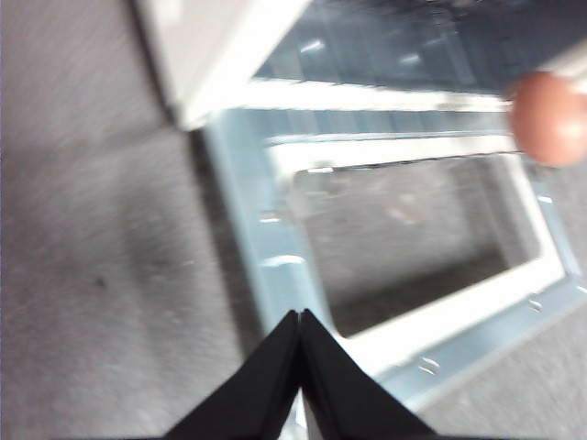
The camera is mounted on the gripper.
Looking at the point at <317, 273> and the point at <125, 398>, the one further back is the point at <317, 273>.
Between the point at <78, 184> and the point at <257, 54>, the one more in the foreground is the point at <257, 54>.
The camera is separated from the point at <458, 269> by 33.0 centimetres.
